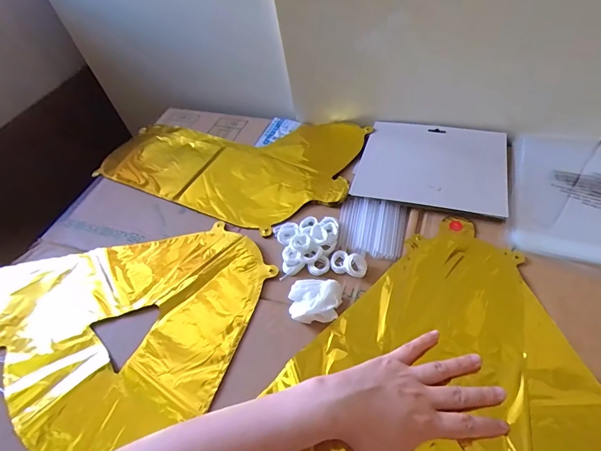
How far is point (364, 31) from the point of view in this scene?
1.850 feet

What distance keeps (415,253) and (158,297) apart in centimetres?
30.4

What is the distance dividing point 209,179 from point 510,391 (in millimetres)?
457

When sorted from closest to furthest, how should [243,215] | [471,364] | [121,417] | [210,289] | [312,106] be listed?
1. [471,364]
2. [121,417]
3. [210,289]
4. [243,215]
5. [312,106]

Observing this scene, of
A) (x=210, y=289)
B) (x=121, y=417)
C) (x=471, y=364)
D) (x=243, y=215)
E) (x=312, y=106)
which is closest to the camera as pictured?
(x=471, y=364)

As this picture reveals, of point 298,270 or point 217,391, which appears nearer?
point 217,391

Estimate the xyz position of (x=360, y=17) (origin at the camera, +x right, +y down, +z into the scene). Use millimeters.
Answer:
(90, -308, 549)

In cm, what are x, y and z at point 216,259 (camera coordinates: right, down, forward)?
(-10.2, 4.2, 46.6)

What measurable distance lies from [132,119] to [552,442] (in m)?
1.073

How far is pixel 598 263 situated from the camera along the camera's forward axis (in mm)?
397

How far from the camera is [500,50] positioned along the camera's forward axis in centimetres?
57.6

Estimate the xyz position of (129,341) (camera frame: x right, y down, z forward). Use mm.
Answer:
(-182, 125, 414)

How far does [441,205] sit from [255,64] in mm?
1169

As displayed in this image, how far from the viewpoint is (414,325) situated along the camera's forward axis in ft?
1.252

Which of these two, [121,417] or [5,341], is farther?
[5,341]

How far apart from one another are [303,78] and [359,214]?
0.827 ft

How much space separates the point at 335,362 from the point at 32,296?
14.86 inches

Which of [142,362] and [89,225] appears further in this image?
[89,225]

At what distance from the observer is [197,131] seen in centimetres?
65.7

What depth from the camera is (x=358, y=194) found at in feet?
1.627

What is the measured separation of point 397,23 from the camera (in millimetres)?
570

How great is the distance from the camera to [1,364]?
1.411 feet

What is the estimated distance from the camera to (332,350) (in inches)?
14.88
